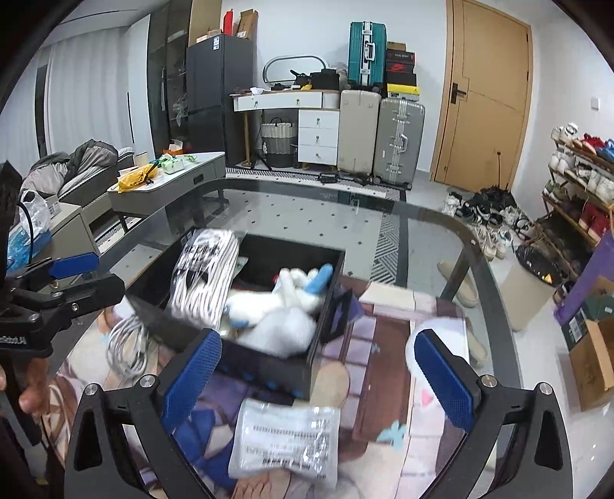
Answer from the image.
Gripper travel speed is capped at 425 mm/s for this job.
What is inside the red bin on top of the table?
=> The open bin on the table is black, not red, and it holds a bundled white cable and some soft white items.
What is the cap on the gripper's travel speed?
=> 425 mm/s
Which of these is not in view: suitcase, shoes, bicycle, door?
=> Bicycle
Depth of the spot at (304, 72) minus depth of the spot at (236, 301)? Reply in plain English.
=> Something like 147.1 cm.
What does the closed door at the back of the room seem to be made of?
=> The door seems to be made of light brown wood.
